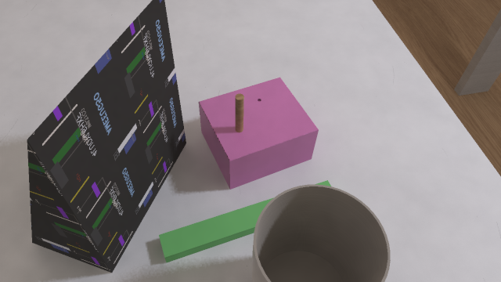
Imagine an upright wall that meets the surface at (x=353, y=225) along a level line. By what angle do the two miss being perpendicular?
89°
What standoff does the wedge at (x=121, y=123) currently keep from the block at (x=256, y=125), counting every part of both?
2.1 cm
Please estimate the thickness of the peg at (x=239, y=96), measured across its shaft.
0.8 cm
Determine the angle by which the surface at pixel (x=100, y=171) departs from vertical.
0°
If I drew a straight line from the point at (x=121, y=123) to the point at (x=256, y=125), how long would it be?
14.3 cm
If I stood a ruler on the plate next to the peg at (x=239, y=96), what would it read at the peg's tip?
4.5 cm
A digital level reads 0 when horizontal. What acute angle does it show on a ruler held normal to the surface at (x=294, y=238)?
5°
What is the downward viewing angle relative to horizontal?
51°
